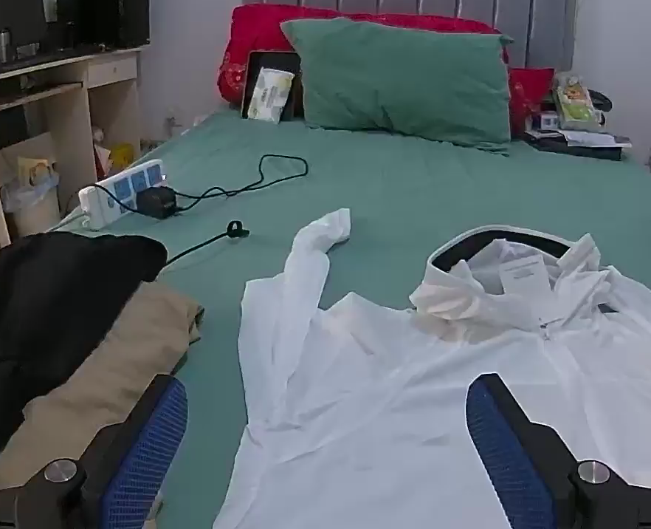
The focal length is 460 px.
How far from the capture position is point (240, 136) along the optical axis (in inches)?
47.61

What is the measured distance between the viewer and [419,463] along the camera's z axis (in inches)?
13.23

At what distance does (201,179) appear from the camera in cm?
90.1

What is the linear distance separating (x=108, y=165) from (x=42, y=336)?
1.652 metres

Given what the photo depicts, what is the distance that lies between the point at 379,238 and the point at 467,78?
750mm

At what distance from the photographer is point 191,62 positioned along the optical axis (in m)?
1.859

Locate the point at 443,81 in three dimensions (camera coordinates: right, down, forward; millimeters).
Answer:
(333, -516, 1189)

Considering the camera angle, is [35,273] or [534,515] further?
[35,273]

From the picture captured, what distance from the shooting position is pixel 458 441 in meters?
0.355

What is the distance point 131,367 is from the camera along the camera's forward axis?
0.354 meters

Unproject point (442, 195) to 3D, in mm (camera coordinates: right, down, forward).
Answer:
(229, -135, 867)

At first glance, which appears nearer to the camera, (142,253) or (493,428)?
(493,428)

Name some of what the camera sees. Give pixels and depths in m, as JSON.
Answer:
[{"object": "green-sheeted bed", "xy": [480, 187], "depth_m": 0.934}, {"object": "white zip-front hooded jacket", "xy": [450, 439], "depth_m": 0.358}]

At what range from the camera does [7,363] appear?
28.4 centimetres

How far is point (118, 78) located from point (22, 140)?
0.487 m

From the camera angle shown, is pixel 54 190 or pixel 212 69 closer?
pixel 54 190

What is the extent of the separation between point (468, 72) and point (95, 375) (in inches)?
47.65

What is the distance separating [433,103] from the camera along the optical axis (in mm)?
1212
